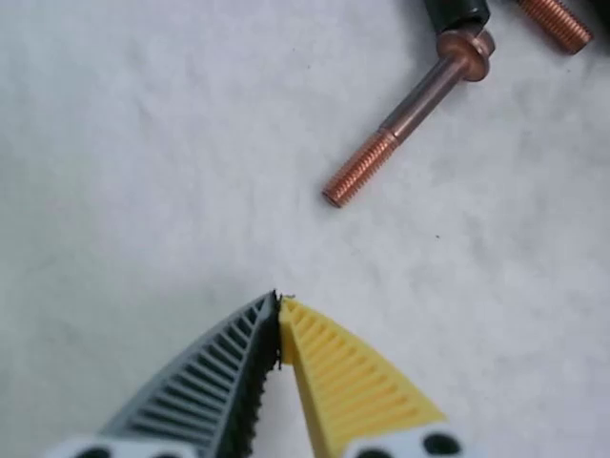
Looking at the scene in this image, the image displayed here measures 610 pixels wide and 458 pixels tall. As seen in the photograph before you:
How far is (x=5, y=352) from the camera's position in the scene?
13.9 centimetres

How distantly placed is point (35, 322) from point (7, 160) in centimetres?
5.8

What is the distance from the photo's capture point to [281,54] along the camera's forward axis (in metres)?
0.158

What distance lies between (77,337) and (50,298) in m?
0.016

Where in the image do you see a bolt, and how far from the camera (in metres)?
(410, 128), 0.142 metres

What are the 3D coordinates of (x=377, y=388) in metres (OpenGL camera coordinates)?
(0.015, -0.032, -0.088)

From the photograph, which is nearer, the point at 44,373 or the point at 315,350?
the point at 315,350

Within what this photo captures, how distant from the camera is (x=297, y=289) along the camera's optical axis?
14.1 cm

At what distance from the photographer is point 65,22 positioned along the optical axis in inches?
6.40

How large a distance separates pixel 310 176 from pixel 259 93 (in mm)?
36

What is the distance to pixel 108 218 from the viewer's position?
0.483 ft

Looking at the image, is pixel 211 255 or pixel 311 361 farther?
pixel 211 255

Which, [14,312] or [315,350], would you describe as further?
[14,312]

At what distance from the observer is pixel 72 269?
144mm

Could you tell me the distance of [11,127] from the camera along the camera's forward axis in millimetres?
155

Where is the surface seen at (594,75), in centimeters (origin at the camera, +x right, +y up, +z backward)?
(10.3, 5.5, -15.3)

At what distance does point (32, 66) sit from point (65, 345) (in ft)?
0.337

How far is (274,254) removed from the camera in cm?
14.3
